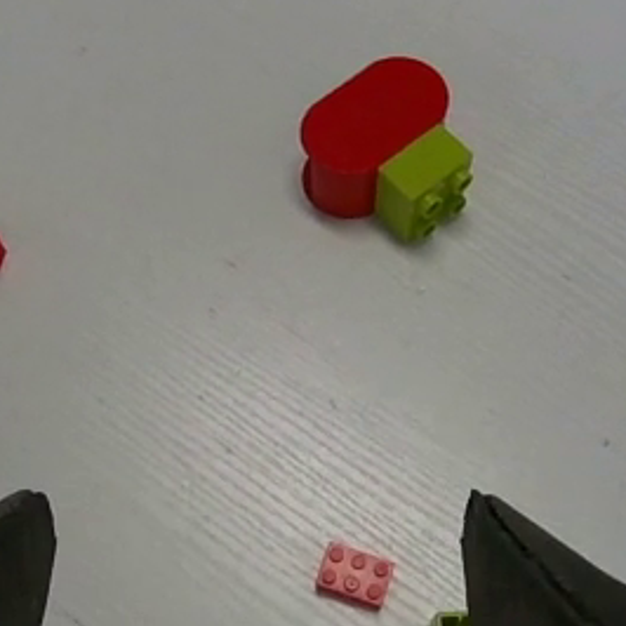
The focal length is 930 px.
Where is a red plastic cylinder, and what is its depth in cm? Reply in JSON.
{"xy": [396, 100], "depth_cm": 35.6}
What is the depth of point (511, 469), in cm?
33.6
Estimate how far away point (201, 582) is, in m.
0.325
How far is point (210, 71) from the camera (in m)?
0.402
